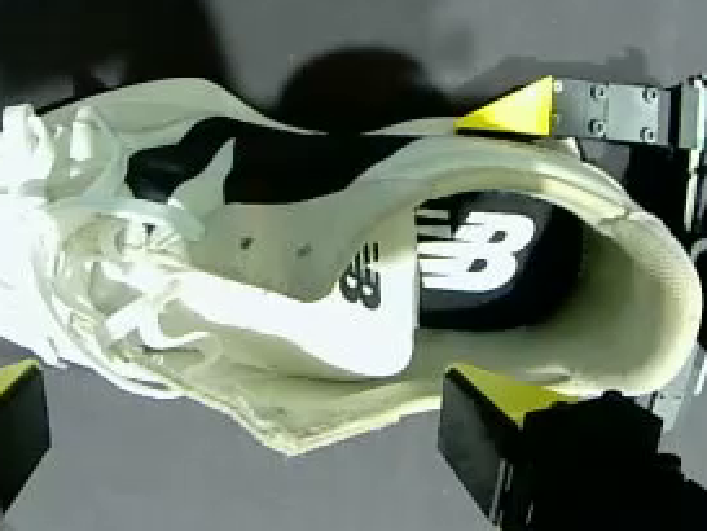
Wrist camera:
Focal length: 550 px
### Let me know whether pixel (185, 213) is farther from the camera than 6 centimetres. Yes or no?
yes

### Let me know whether pixel (420, 480) is farther from the camera than 50 centimetres. Yes or no?
no

### Let me know whether pixel (200, 529) is farther from the camera than 40 centimetres. Yes or no?
no

### Let me know whether pixel (527, 141) is farther from the camera than 8 centimetres. Yes or no?
yes

### Let me know whether pixel (475, 34) is farther from the camera than 14 centimetres. Yes or no?
yes

### Let me know whether pixel (607, 45) is farther from the camera than 36 centimetres. Yes or no?
no

### Depth to pixel (353, 66), please. No need to be exact. Say it as you would aloud.
twenty-one centimetres

### how far between pixel (200, 529) and pixel (353, 66)
No need to be exact. Say it as you would aloud.
twenty-seven centimetres

